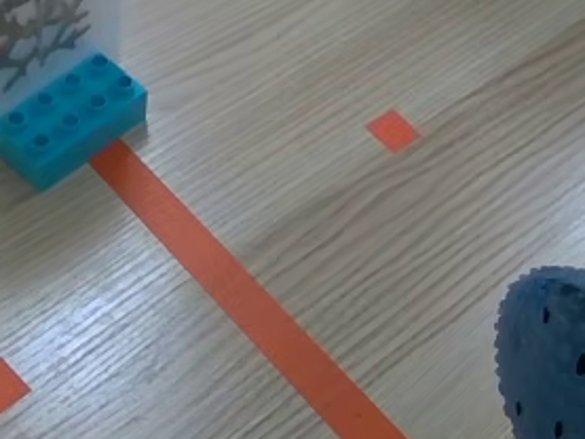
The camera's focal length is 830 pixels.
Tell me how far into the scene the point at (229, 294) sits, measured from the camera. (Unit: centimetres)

Roughly 34.1 cm.

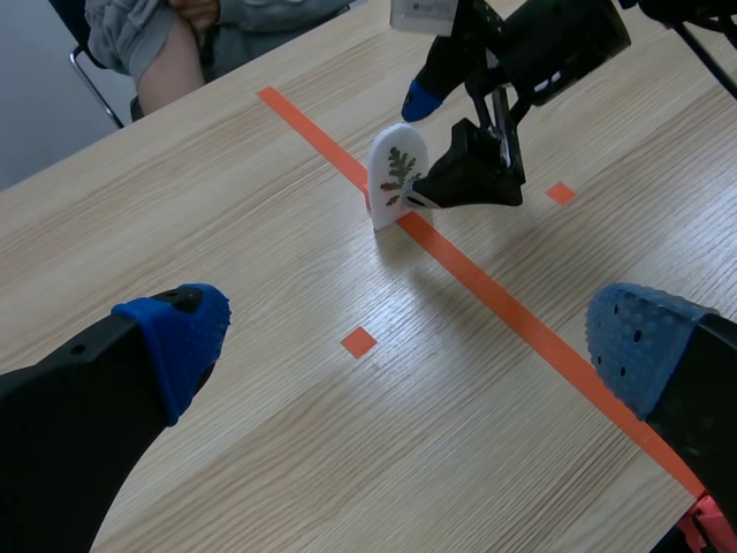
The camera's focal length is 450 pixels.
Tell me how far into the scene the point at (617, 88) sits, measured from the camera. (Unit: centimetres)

Roughly 45.2 cm.

